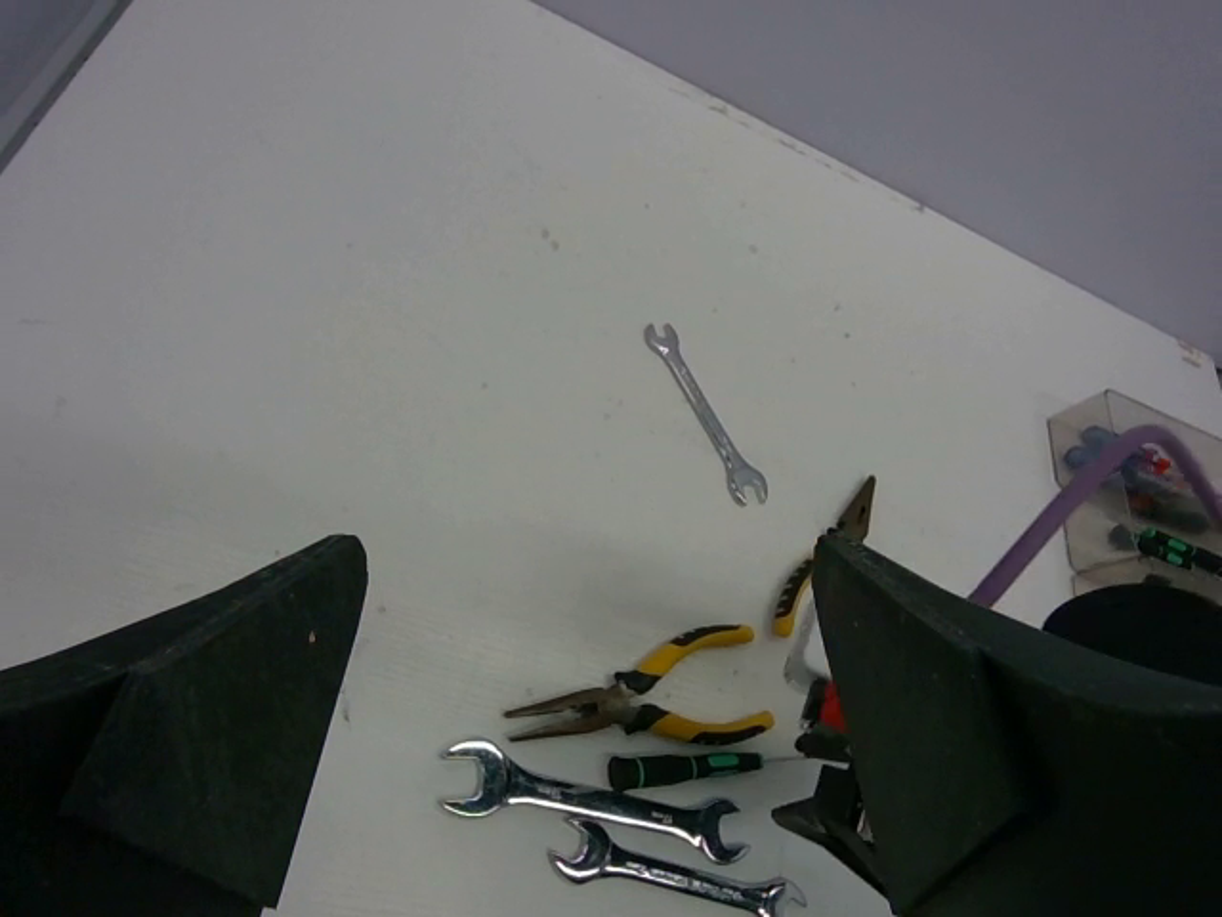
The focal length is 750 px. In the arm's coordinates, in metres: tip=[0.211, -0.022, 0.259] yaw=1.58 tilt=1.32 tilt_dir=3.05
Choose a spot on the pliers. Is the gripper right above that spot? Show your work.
Pliers: pixel (600, 707)
Spot straight below the gripper: (405, 698)
Gap right in the picture ~ 0.105 m
Gap up in the picture ~ -0.002 m
Picture right, in the arm's axes = (cos(yaw), sin(yaw)) = (cos(1.58), sin(1.58)) = (-0.009, 1.000)
Picture up, in the arm's axes = (-sin(yaw), cos(yaw)) = (-1.000, -0.009)
Move = gap right * picture right + gap up * picture up = 0.105 * (-0.009, 1.000) + (-0.002) * (-1.000, -0.009) = (0.001, 0.105) m
Goal = tip + move = (0.211, -0.022) + (0.001, 0.105) = (0.212, 0.083) m
Length of the move = sqrt(0.001**2 + 0.105**2) = 0.105 m
Lined up (within 0.02 m)? 0.105 >= 0.02, so no
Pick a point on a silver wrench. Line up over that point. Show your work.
Silver wrench: pixel (600, 860)
Spot straight below the gripper: (405, 698)
Gap right in the picture ~ 0.108 m
Gap up in the picture ~ -0.079 m
Picture right, in the arm's axes = (cos(yaw), sin(yaw)) = (cos(1.58), sin(1.58)) = (-0.009, 1.000)
Picture up, in the arm's axes = (-sin(yaw), cos(yaw)) = (-1.000, -0.009)
Move = gap right * picture right + gap up * picture up = 0.108 * (-0.009, 1.000) + (-0.079) * (-1.000, -0.009) = (0.078, 0.109) m
Goal = tip + move = (0.211, -0.022) + (0.078, 0.109) = (0.289, 0.087) m
Length of the move = sqrt(0.078**2 + 0.109**2) = 0.134 m
Lined up to begin with (within 0.02 m)? 0.134 >= 0.02, so no
